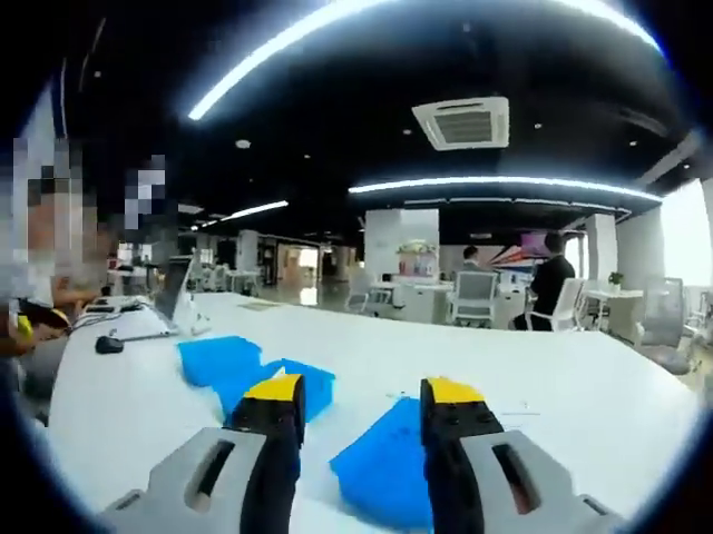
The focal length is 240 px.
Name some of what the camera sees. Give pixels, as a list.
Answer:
- blue bins (384, 467)

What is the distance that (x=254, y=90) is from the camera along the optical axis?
1628 mm

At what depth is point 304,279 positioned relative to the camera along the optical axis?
13.992ft

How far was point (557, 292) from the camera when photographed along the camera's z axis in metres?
1.467

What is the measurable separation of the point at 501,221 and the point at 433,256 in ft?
5.225

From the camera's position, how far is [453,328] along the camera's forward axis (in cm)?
86.4

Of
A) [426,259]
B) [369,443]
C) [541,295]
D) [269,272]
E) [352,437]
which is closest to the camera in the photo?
[369,443]

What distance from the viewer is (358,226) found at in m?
4.193

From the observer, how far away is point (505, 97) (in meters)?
1.317

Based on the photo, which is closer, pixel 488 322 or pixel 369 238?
pixel 488 322

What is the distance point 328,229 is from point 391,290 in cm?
169.8

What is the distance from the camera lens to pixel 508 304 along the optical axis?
7.703ft

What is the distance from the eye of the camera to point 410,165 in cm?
301.0

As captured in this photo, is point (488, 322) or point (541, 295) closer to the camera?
point (541, 295)

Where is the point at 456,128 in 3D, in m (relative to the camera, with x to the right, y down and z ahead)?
(0.960, -1.424, 1.921)

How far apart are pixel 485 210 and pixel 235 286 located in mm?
5264

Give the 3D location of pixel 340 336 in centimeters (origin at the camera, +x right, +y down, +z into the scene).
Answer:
(-6.6, 21.8, 75.1)

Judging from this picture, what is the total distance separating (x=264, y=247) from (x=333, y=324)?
13.078 feet
